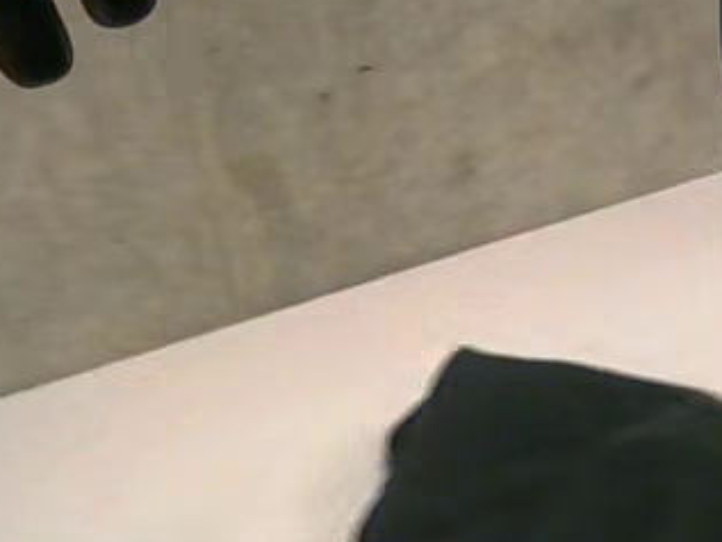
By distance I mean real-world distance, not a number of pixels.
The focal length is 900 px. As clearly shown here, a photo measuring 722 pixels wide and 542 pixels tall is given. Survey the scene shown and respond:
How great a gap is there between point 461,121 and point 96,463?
417mm

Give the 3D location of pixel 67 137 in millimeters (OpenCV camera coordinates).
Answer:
(-202, -92, 624)

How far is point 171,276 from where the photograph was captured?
67.3cm

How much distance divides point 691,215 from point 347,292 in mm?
296

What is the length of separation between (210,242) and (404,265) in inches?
6.62

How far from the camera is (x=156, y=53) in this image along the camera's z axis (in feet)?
2.09

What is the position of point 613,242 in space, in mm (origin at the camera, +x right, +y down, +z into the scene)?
(203, -23, 713)

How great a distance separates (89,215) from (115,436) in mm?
186

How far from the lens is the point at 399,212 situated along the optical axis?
0.74 m

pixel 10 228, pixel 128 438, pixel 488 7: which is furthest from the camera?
pixel 488 7

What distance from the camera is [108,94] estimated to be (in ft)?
2.07

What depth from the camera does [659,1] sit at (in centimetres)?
81.5

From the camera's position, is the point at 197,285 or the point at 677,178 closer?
the point at 197,285

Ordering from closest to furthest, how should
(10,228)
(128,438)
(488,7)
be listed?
1. (128,438)
2. (10,228)
3. (488,7)

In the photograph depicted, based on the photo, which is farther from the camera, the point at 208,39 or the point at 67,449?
the point at 208,39

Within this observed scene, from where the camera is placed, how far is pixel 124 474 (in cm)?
46.8

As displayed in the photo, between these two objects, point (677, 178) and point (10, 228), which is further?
point (677, 178)

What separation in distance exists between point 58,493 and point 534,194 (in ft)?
1.61

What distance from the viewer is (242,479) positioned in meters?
0.44

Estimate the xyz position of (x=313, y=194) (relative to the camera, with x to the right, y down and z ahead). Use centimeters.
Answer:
(-3.7, -6.0, 70.8)

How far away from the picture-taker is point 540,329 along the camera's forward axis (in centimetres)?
55.4

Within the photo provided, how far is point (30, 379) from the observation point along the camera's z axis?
64.2cm

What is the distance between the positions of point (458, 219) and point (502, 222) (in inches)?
1.75
